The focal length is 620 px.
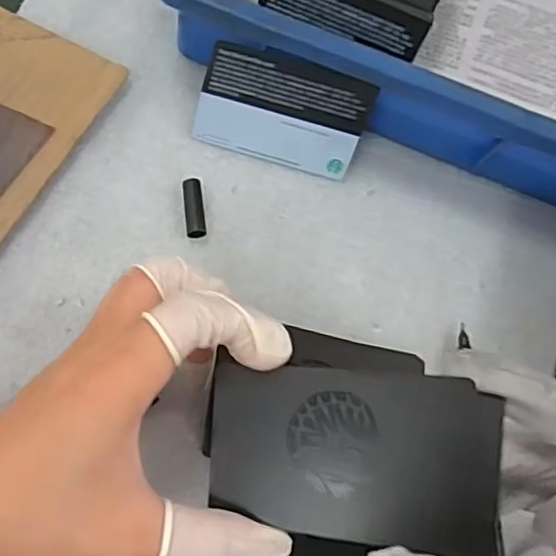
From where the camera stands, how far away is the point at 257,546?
0.212 meters

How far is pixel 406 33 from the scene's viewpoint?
1.104 feet

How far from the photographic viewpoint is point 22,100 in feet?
1.017

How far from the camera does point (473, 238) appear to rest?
13.90 inches

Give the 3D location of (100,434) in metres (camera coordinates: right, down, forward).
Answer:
(-0.057, 0.049, 0.189)

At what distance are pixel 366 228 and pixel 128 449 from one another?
19.0 cm

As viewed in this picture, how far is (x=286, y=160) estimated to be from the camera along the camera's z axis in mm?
341

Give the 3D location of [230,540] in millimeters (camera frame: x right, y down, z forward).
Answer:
(-18, 84, 207)

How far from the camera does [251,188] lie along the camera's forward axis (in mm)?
334

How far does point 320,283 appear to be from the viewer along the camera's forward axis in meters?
0.322

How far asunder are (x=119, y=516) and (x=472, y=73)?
318mm

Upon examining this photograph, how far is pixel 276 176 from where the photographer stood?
13.36 inches

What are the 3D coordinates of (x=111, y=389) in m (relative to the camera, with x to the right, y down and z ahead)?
(-0.054, 0.035, 0.191)

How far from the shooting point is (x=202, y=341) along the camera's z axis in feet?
0.675
